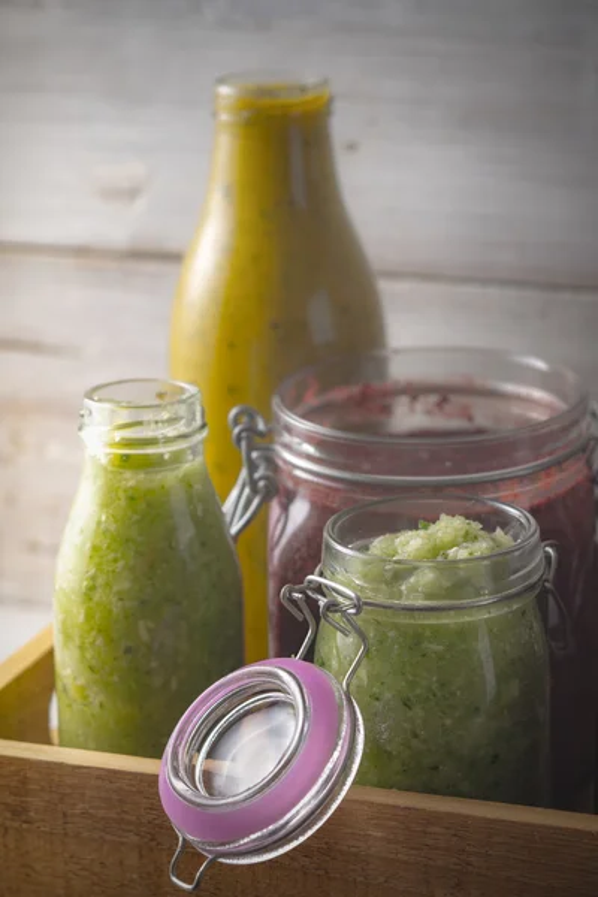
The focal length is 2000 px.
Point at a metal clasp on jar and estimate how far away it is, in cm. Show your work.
Position in the image: (251, 470)
Edges: (236, 537), (253, 408)
Apparent size = sqrt((253 - 236)**2 + (537 - 408)**2) = 130 px
Actual size ~ 4.6 cm
Distance from the camera = focal length * actual size / apparent size = 2000 * 4.6 / 130 = 70.8 cm
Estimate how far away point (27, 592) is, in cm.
96.9
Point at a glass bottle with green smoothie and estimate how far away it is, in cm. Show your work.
Position in the image: (141, 571)
Edges: (132, 751), (153, 380)
Apparent size = sqrt((153 - 132)**2 + (751 - 380)**2) = 372 px
Actual size ~ 12.2 cm
Distance from the camera = focal length * actual size / apparent size = 2000 * 12.2 / 372 = 65.6 cm
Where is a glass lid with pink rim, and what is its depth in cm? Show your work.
Position in the image: (262, 757)
Edges: (178, 885), (352, 595)
Apparent size = sqrt((352 - 178)**2 + (885 - 595)**2) = 338 px
Actual size ~ 9.8 cm
Distance from the camera = focal length * actual size / apparent size = 2000 * 9.8 / 338 = 58.0 cm
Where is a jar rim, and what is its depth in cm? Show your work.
Position in the image: (449, 438)
Edges: (272, 405), (586, 390)
Apparent size = sqrt((586 - 272)**2 + (405 - 390)**2) = 314 px
Actual size ~ 10.7 cm
Distance from the camera = focal length * actual size / apparent size = 2000 * 10.7 / 314 = 68.2 cm
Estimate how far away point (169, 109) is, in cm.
85.4
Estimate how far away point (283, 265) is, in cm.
72.7
